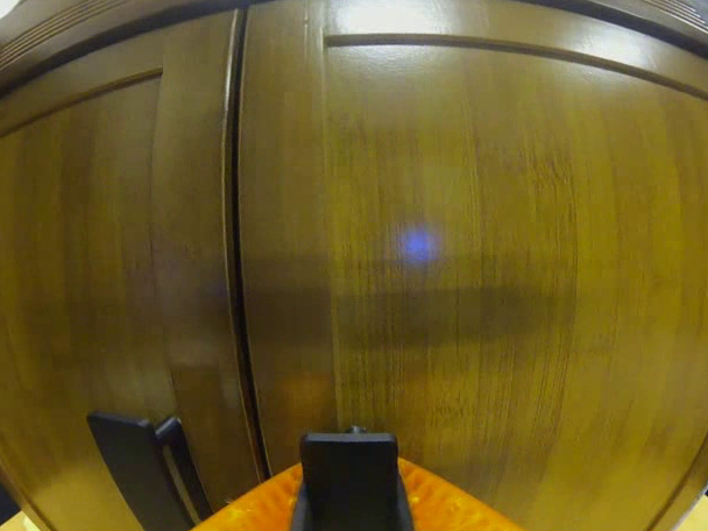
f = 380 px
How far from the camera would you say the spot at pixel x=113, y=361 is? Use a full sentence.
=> The spot at pixel x=113, y=361 sits 14.8 cm from the camera.
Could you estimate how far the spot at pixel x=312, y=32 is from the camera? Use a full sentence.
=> The spot at pixel x=312, y=32 sits 13.2 cm from the camera.
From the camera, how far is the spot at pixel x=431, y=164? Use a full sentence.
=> From the lens, the spot at pixel x=431, y=164 is about 14.4 cm away.
